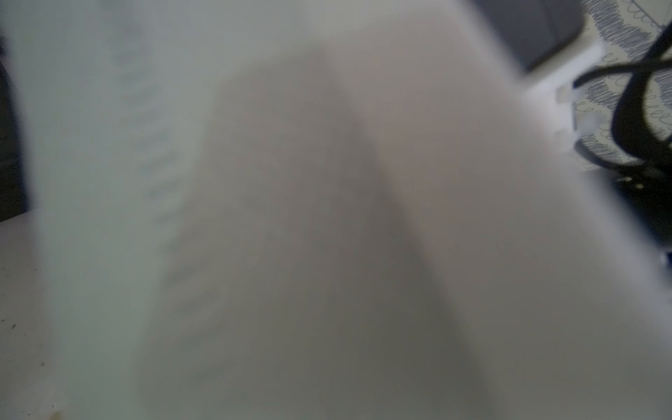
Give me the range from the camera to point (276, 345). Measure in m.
0.083

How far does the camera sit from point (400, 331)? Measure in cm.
12.2

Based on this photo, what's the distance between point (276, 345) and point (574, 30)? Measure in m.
0.136

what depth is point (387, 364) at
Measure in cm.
9.0

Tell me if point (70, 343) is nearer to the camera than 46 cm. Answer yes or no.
yes

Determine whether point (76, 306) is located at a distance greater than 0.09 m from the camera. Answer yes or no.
yes

